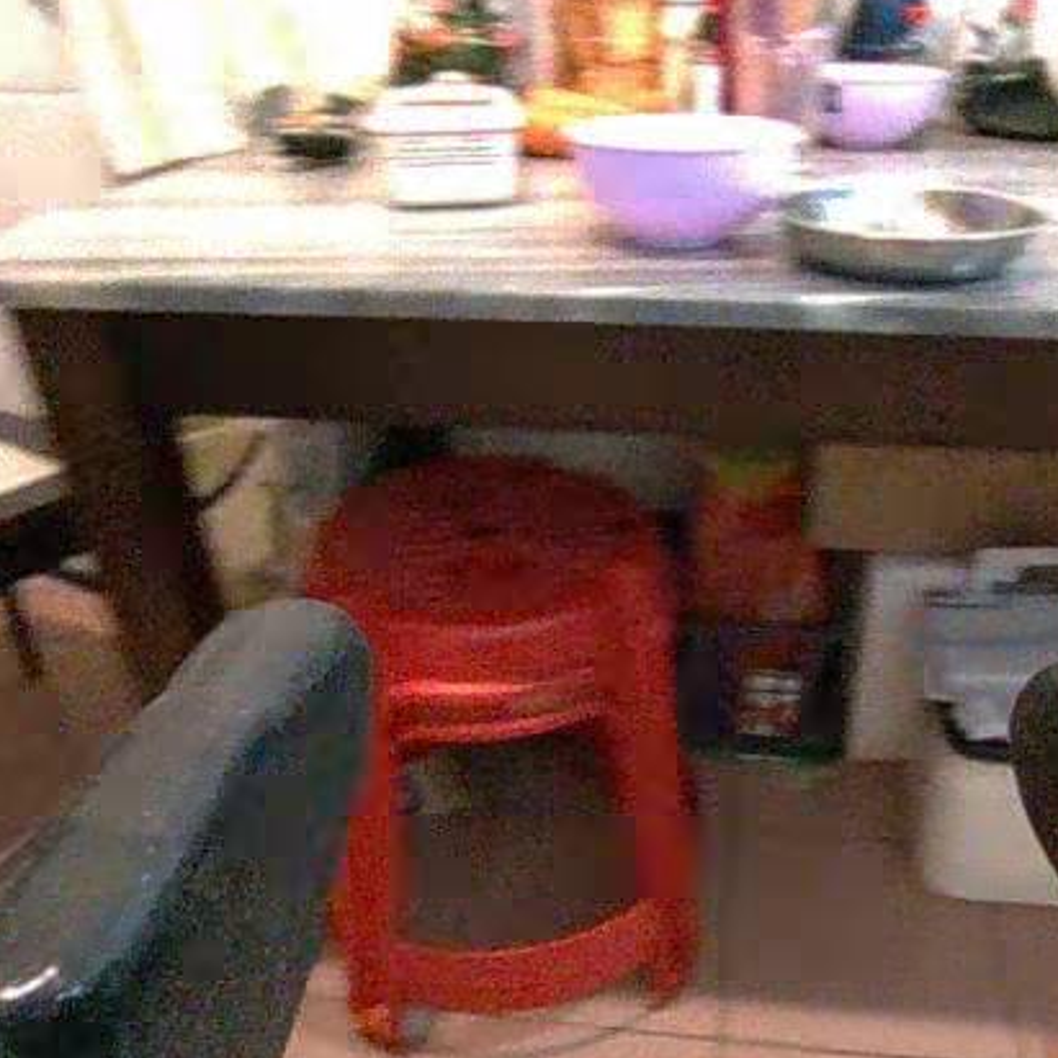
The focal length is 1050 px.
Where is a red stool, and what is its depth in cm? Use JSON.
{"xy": [503, 691], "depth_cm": 78.0}
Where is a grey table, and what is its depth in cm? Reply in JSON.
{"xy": [588, 263], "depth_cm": 60.8}
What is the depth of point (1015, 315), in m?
0.533
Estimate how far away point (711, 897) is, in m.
1.112
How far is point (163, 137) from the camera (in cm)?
111.9
